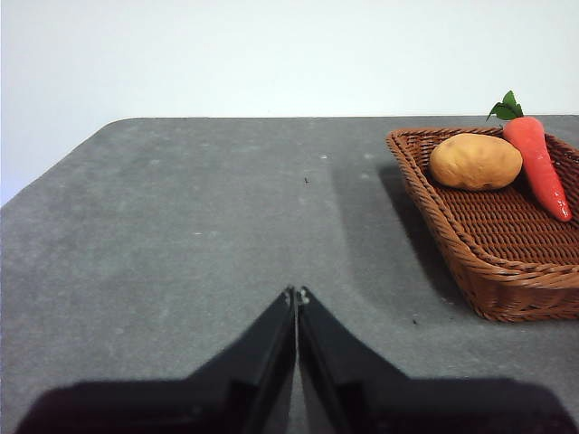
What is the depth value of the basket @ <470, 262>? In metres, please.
0.264m
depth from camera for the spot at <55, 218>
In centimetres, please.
42.2cm
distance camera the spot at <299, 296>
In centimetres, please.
12.3cm
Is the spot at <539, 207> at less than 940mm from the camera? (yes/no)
yes
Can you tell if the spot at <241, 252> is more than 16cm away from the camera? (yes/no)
yes
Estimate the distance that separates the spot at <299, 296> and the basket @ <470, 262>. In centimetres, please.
17.9cm
